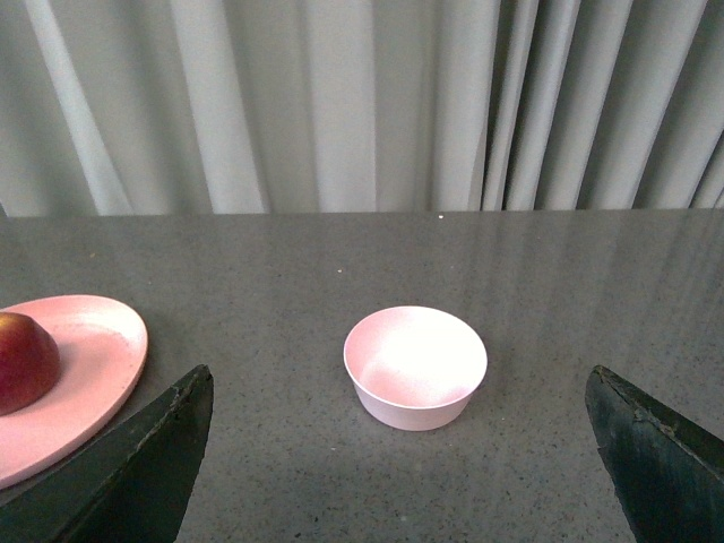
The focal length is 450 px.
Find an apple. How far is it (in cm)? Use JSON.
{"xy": [28, 350], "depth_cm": 38.6}
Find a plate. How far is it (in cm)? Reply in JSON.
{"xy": [98, 334], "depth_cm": 47.5}
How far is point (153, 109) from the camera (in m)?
0.67
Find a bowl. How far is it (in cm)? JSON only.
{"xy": [415, 362], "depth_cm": 44.1}
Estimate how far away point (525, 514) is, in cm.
31.2
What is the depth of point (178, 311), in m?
0.52
